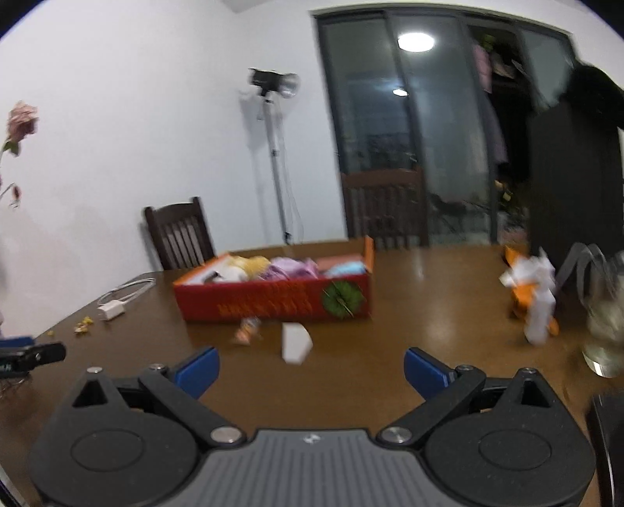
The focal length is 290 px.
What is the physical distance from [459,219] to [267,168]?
4.933 ft

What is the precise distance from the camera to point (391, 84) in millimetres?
1732

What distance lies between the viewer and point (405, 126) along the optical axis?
6.042ft

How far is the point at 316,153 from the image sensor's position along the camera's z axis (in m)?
1.913

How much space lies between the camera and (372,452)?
5.1 centimetres

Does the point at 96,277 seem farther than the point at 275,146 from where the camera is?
No

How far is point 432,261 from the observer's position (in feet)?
1.974

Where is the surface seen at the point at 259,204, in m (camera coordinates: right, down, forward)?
(-0.411, -0.580, 2.109)

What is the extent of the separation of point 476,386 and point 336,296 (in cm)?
32.4

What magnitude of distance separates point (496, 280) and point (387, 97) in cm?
190.9

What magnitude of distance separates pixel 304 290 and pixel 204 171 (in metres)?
1.289

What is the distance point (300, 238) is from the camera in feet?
7.043

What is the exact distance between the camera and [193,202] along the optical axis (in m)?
1.248

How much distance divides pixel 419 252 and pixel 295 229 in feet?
5.018

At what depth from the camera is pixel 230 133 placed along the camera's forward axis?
5.473 feet

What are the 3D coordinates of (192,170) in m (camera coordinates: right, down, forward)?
(-0.608, -0.557, 1.279)

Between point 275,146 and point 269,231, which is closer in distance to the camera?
point 275,146

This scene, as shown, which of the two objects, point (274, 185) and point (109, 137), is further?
point (274, 185)

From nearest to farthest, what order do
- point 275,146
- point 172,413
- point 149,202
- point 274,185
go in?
point 172,413, point 149,202, point 275,146, point 274,185

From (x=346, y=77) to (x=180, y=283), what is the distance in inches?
81.30

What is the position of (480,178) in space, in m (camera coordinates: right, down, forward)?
(1.260, -0.780, 1.831)

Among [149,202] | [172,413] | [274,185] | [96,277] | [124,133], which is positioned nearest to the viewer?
[172,413]

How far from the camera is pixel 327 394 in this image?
10.68 inches
